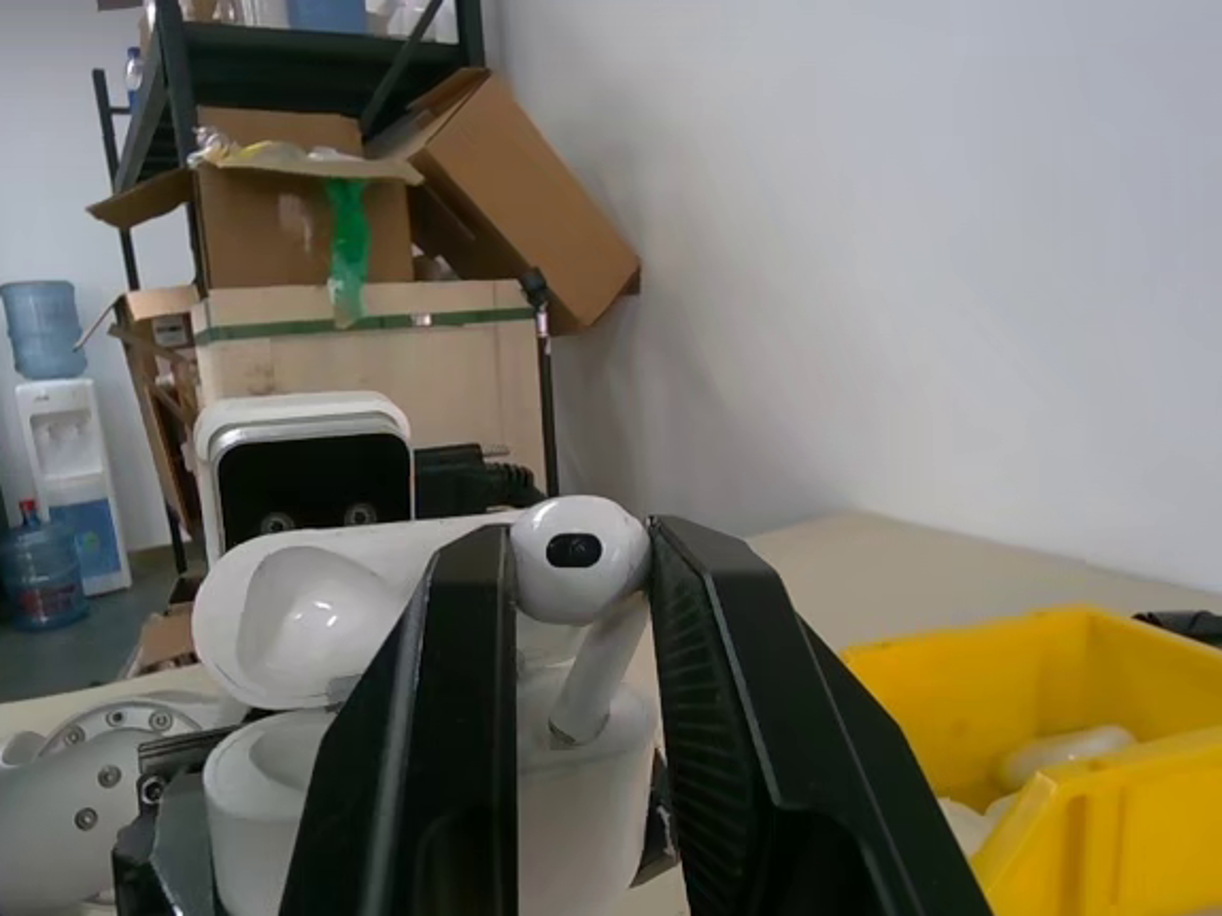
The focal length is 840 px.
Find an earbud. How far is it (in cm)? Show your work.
Position in the image: (581, 551)
Opposite edges: (574, 495), (590, 622)
Span in pixels = √((590 - 574)² + (622 - 495)²) = 128 px
Physical span ≈ 1.5 cm
Depth = focal length × physical span / span in pixels = 840 × 1.5 / 128 = 9.8 cm
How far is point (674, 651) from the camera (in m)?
0.08
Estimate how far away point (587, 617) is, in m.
0.10
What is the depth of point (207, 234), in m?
0.96
